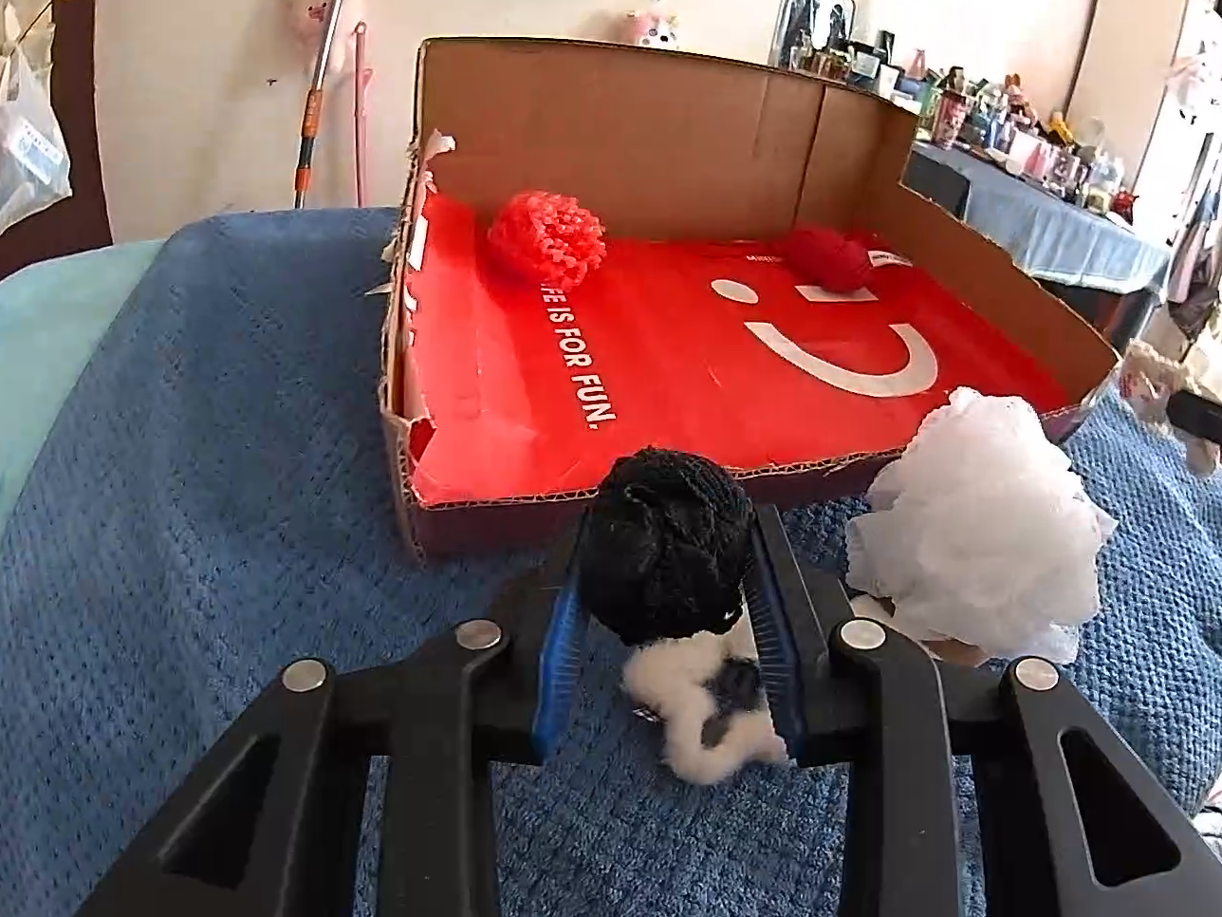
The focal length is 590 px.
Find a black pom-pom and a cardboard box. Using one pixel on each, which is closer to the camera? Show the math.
Black pom-pom: pixel (662, 553), depth ≈ 10.1 cm
Cardboard box: pixel (673, 146), depth ≈ 38.3 cm
Comparison: 10.1 < 38.3
Closer to the camera: black pom-pom
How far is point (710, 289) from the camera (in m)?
0.37
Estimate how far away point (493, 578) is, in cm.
17.6
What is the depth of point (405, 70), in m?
1.08
